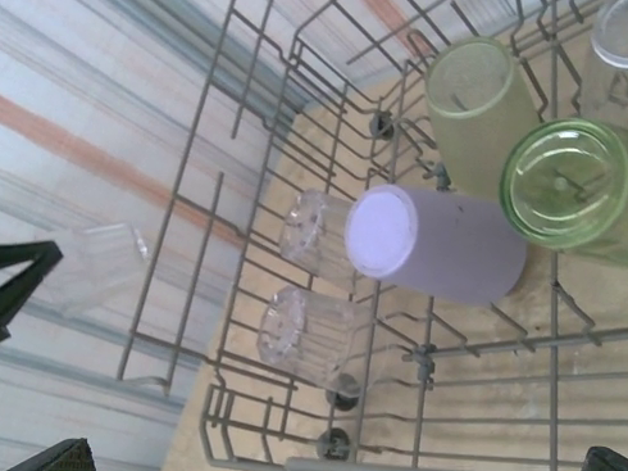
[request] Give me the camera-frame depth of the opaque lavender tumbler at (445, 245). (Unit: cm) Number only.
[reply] 32.1
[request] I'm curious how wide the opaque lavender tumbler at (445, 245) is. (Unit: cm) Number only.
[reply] 6.7
